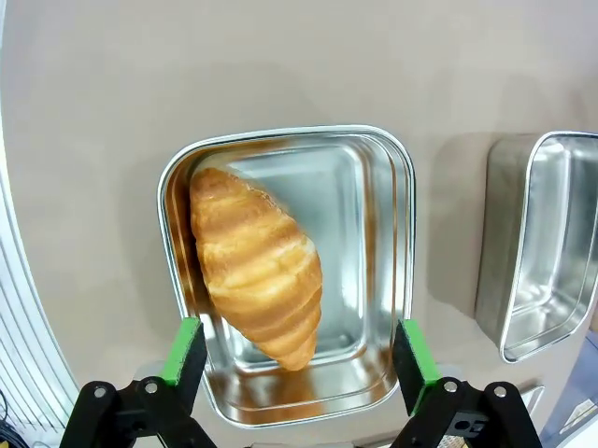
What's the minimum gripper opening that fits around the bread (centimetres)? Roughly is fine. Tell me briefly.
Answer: Around 7 cm across.
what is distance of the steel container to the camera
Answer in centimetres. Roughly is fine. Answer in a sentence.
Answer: I'd say 18 cm.
